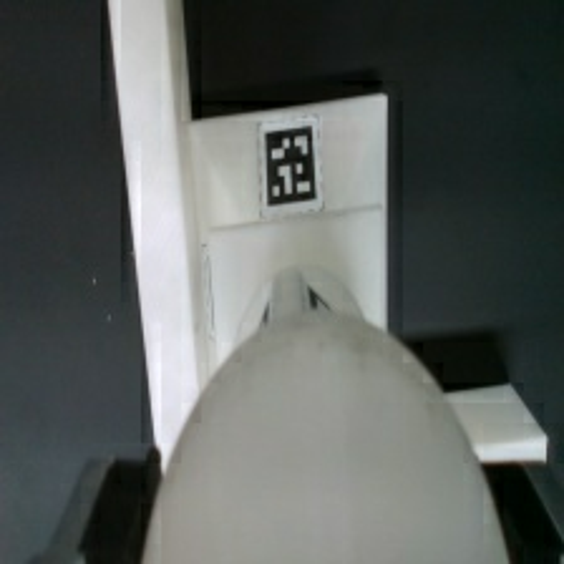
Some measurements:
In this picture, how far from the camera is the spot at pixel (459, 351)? Looks like 20.0 centimeters.
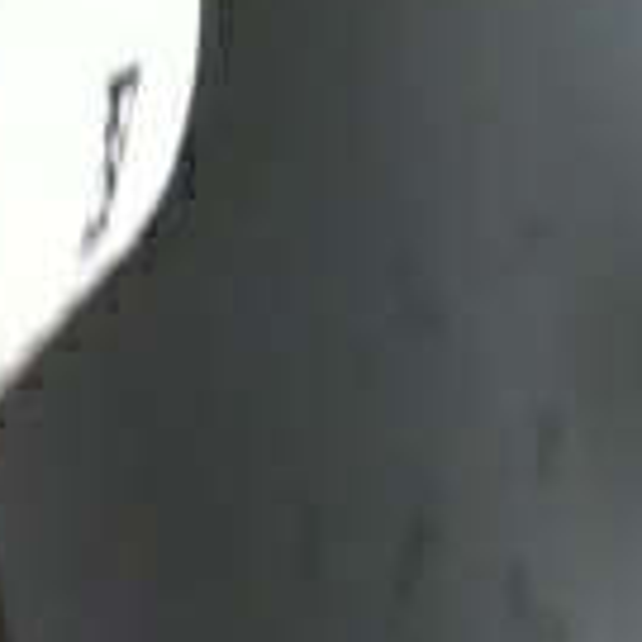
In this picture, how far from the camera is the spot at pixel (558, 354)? Looks like 20.4 centimeters.
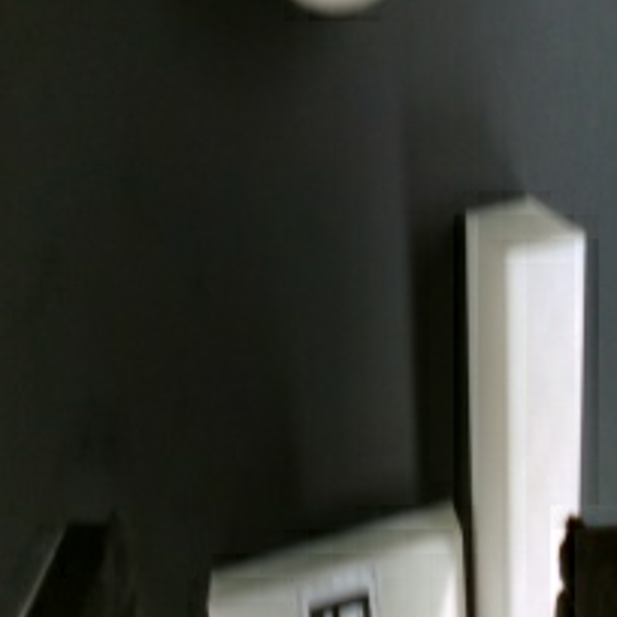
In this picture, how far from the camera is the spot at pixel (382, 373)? Looks like 16.0 centimeters.
